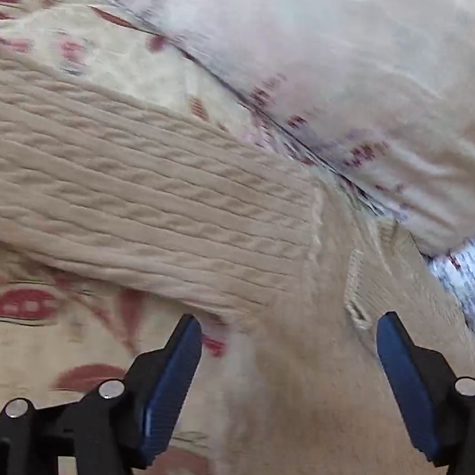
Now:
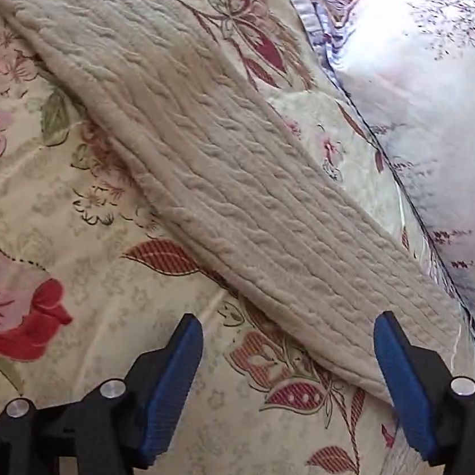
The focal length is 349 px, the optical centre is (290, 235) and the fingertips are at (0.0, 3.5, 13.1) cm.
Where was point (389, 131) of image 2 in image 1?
[156, 10]
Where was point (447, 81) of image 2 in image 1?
out of view
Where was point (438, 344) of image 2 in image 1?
[281, 216]
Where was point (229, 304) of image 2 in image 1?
out of view
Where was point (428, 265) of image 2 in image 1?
[250, 132]
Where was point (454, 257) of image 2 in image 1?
[286, 115]
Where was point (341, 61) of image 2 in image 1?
out of view
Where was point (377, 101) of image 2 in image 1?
out of view
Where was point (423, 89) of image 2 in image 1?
out of view
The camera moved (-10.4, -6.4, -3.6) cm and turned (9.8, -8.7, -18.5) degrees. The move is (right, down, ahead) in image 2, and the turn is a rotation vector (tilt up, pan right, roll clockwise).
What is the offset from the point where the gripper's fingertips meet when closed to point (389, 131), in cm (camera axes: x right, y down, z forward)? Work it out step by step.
In image 1: (156, 10)
Lens distortion: too large to triangulate
Depth ≈ 29.3 cm
Right of the camera ≈ 8.8 cm
Down from the camera ≈ -9.3 cm
From the fingertips = (right, down, depth) - fingertips = (8.8, -9.3, 29.3) - (0.0, 3.5, 13.1) = (8.8, -12.8, 16.2) cm
If I closed now, would that point be between the fingertips? no
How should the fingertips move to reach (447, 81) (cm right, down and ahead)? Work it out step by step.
In image 1: out of view, so can't triangulate
Depth ≈ 24.8 cm
Right of the camera ≈ 13.0 cm
Down from the camera ≈ -12.8 cm
From the fingertips = (right, down, depth) - fingertips = (13.0, -12.8, 24.8) - (0.0, 3.5, 13.1) = (13.0, -16.3, 11.7) cm
If I closed now, would that point be between the fingertips? no
